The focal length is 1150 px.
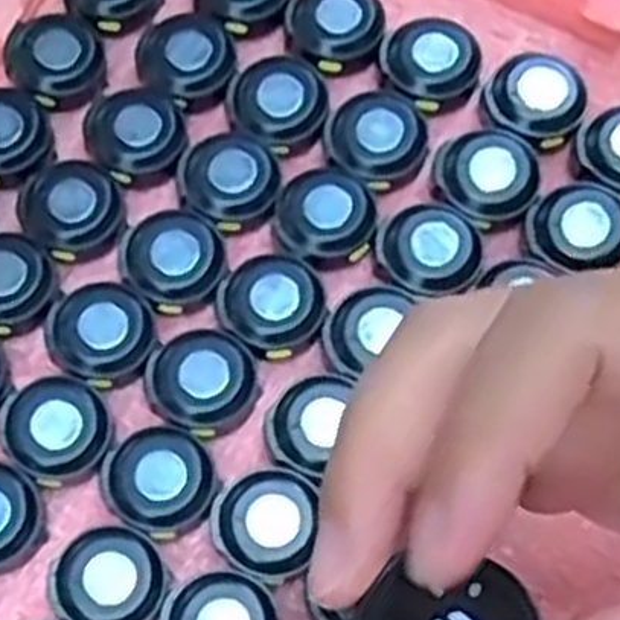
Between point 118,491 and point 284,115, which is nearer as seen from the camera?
point 118,491

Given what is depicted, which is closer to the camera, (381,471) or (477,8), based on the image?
(381,471)

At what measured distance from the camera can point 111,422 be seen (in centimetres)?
32.0

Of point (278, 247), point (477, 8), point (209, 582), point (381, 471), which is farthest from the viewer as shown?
point (477, 8)

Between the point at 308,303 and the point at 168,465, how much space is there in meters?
0.062

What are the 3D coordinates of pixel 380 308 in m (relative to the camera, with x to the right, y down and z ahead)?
(0.019, 0.000, 0.322)

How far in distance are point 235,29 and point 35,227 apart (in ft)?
0.302

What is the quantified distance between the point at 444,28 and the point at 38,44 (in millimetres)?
125

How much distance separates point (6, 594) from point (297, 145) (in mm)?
159

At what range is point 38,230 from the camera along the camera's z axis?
0.334 m

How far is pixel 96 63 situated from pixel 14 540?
0.498 ft

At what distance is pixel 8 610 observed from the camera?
29.6cm

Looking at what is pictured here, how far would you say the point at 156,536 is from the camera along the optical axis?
30.1 cm

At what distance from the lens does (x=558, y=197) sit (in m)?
0.343

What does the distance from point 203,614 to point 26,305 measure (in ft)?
0.336

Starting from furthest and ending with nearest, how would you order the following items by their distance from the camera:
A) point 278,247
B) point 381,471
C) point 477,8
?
1. point 477,8
2. point 278,247
3. point 381,471

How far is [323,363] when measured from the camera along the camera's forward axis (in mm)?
326

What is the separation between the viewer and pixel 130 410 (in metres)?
0.322

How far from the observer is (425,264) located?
1.082 feet

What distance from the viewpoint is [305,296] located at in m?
0.327

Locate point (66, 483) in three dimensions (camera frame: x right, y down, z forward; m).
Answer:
(-0.066, 0.047, 0.307)

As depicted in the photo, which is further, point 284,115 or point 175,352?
point 284,115

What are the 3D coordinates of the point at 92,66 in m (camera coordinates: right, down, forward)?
(-0.067, -0.075, 0.358)
